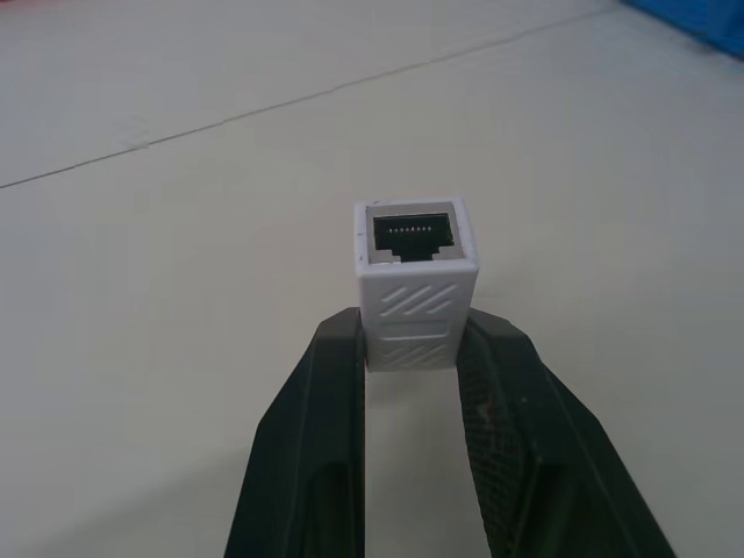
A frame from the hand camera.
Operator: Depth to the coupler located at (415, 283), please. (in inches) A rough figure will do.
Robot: 3 in
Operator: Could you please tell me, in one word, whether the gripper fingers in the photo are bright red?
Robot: Black
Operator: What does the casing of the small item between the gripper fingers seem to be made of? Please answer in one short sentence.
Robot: It seems to be made of plastic.
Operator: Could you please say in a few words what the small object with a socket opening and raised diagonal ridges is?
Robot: An Ethernet cable coupler
